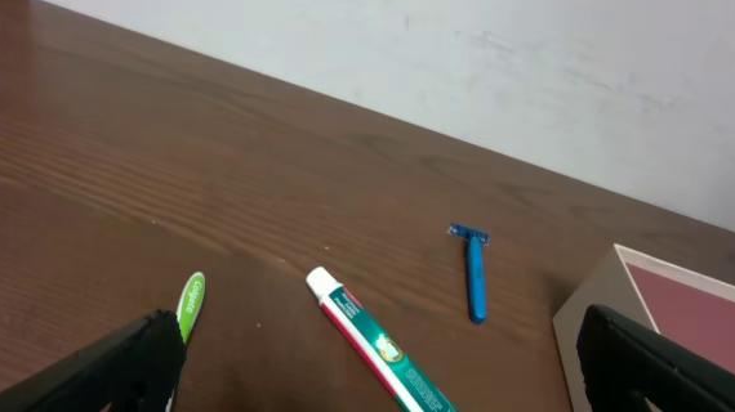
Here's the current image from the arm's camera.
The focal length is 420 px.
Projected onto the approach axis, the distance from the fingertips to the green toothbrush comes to 5.1 inches.
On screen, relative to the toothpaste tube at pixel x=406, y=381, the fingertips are higher.
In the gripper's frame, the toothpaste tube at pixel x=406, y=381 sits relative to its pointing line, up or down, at 5.9 inches down.
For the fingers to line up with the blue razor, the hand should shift 4.0 inches to the right.
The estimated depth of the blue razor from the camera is 15.9 inches.
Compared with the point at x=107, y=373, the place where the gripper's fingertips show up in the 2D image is higher.
